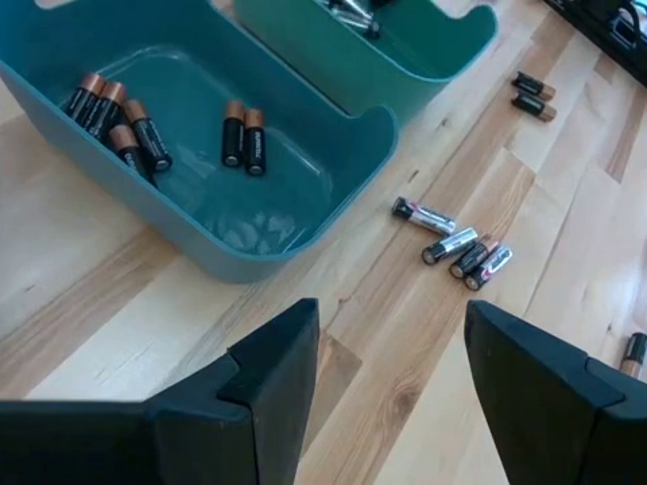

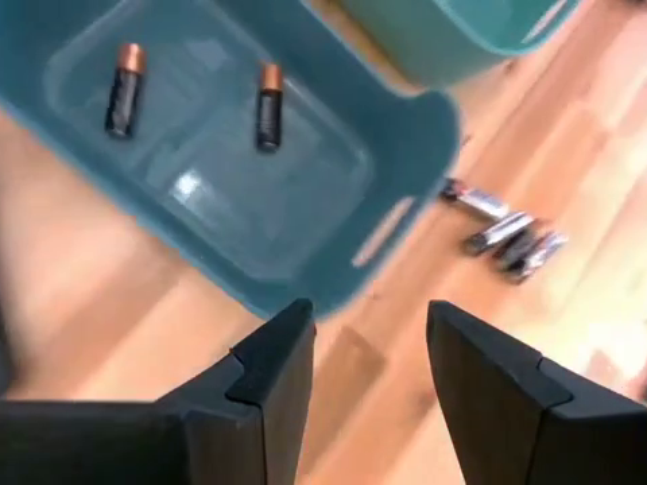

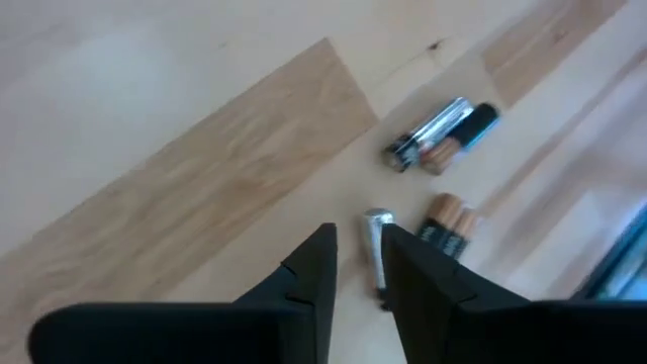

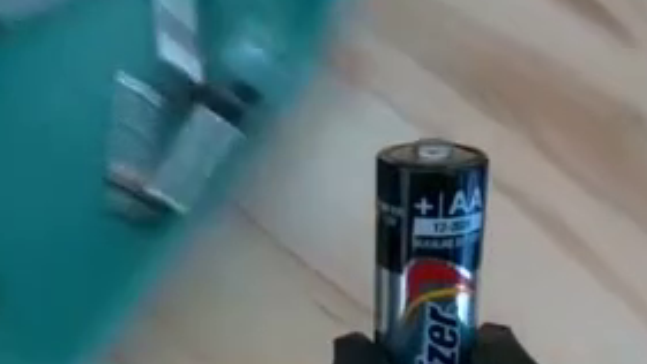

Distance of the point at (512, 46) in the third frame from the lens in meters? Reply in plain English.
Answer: It's 0.183 metres away.
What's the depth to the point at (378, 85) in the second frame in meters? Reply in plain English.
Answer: Estimated at 0.238 metres.
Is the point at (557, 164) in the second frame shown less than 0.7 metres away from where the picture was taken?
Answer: yes
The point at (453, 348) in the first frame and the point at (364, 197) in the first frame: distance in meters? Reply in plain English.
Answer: Around 0.129 metres.
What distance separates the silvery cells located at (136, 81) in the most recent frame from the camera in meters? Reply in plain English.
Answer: I'd say 0.260 metres.
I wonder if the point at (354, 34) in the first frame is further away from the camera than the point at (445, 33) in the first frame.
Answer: no
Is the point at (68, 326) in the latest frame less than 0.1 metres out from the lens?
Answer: no
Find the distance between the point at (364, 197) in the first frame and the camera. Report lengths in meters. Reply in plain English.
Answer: I'd say 0.333 metres.
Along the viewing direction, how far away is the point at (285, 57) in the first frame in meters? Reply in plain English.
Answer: Somewhere near 0.358 metres.
